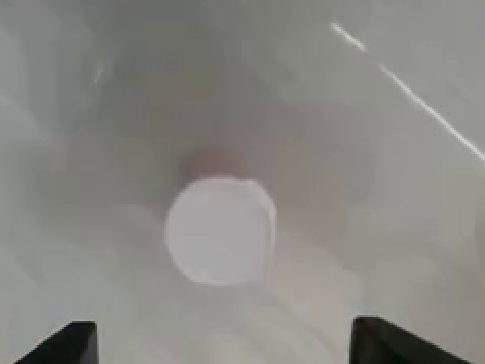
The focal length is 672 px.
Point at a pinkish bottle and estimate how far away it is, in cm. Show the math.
Position in the image: (220, 228)
Edges: (166, 213), (274, 222)
Apparent span = √((274 − 166)² + (222 − 213)²) = 108 px
Real span ≈ 2.5 cm
Depth = focal length × real span / apparent span = 672 × 2.5 / 108 = 15.6 cm
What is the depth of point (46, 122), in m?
0.216
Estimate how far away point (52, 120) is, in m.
0.215
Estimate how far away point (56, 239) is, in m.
0.225
